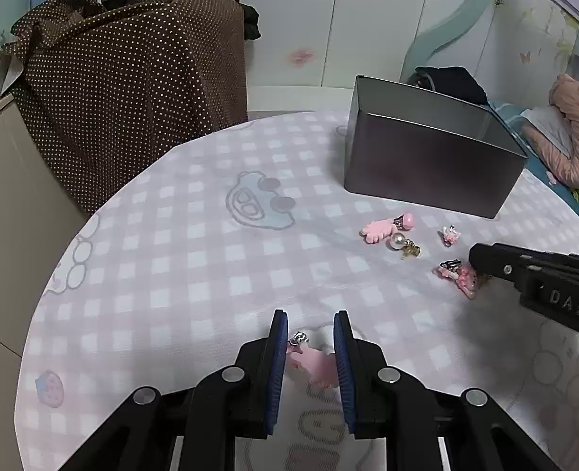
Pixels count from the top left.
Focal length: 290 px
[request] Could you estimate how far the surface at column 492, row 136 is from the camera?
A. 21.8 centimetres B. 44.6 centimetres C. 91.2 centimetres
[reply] A.
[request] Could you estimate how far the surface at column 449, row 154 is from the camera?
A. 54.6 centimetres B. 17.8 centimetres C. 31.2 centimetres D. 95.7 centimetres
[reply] B.
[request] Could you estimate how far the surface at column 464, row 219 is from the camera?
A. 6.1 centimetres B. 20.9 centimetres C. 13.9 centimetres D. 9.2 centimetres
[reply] B.
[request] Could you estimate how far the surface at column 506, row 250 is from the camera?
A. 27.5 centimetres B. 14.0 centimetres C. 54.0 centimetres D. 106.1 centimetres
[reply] B.
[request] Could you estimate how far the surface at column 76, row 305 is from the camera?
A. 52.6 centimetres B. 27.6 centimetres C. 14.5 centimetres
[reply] C.
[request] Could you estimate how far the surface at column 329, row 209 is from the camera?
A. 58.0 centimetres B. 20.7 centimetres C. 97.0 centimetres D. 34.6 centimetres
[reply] B.
